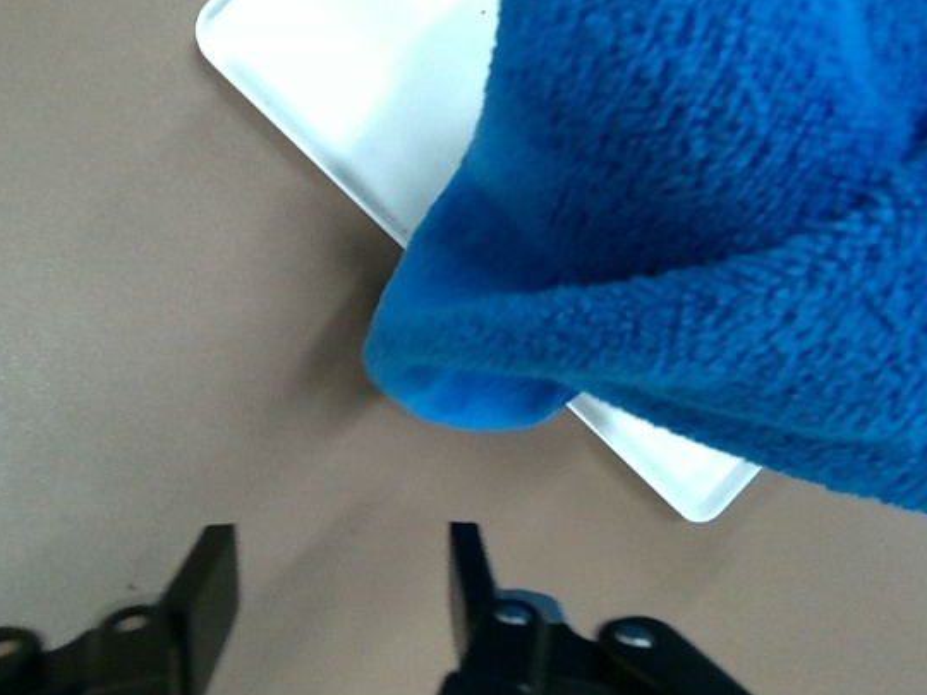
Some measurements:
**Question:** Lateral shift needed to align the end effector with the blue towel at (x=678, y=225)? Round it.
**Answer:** right: 5 cm

